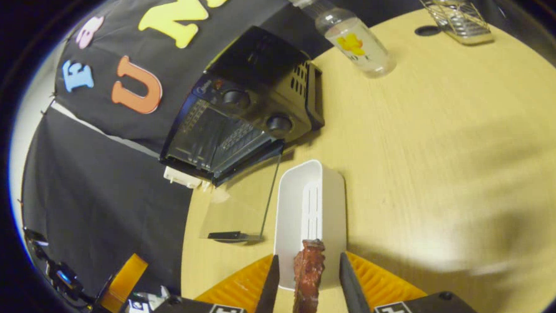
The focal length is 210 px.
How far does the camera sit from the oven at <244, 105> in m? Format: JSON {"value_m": 0.240}
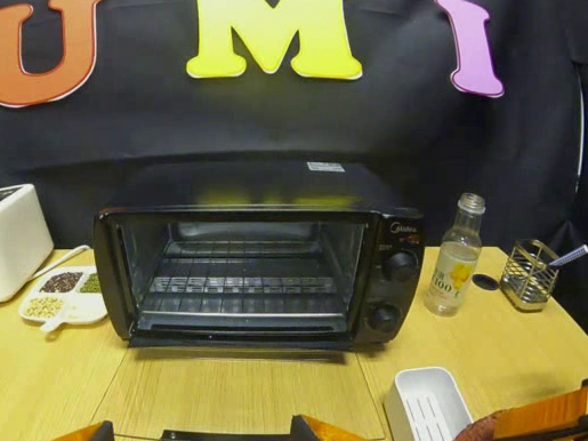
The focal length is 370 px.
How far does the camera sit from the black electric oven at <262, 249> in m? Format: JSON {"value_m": 0.574}
